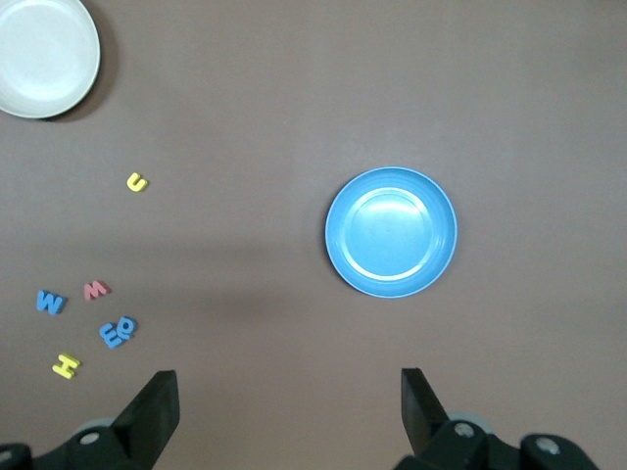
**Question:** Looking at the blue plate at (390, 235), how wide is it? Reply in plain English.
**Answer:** Measured across, the blue plate at (390, 235) comes to 195 mm.

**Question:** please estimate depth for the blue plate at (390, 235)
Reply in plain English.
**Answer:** Along the camera's viewing axis, the blue plate at (390, 235) is 585 mm out.

